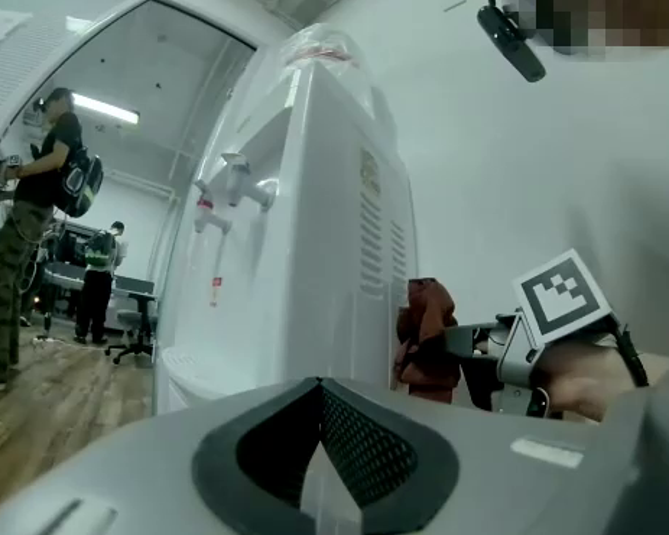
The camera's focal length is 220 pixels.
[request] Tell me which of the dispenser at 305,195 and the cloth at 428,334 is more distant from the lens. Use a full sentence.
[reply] From the camera's viewpoint, the farther of the dispenser at 305,195 and the cloth at 428,334 is the cloth.
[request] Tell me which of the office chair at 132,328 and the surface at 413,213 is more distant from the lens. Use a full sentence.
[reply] From the camera's viewpoint, the farther of the office chair at 132,328 and the surface at 413,213 is the office chair at 132,328.
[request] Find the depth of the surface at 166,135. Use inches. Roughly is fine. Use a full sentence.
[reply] Measured from the camera, the surface at 166,135 is 97 in away.
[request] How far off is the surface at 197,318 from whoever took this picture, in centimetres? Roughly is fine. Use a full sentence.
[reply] The surface at 197,318 lies at roughly 29 cm from the camera.
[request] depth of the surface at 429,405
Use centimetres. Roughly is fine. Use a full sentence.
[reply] The surface at 429,405 lies at roughly 8 cm from the camera.
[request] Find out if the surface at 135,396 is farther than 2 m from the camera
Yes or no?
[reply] No
